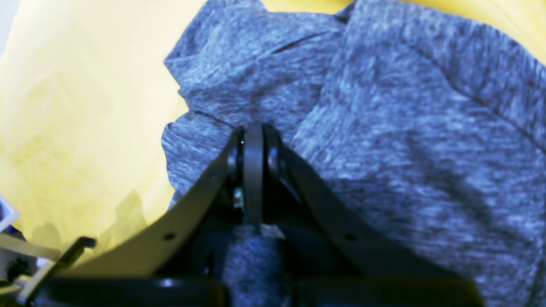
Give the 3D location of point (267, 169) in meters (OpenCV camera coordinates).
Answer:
(-0.002, 0.007, 0.099)

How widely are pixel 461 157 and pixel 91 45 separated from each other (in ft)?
0.914

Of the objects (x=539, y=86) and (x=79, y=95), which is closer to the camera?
(x=539, y=86)

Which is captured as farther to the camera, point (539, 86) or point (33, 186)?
point (33, 186)

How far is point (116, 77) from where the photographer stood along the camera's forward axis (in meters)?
0.193

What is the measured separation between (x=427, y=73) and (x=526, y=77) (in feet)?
0.101

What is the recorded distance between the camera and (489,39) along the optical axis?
0.279ft

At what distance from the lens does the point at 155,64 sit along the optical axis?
0.579ft

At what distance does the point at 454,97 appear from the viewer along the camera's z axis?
0.090m

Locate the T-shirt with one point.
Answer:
(384,128)

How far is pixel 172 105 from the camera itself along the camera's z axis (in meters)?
0.170

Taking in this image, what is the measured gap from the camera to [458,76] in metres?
0.090

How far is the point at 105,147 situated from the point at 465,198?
0.795 ft

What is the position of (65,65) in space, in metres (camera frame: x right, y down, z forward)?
(-0.196, -0.084, 0.220)

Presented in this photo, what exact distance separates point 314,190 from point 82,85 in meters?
0.239

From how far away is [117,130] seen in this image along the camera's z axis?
19.2 centimetres

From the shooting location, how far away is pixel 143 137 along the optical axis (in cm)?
18.1
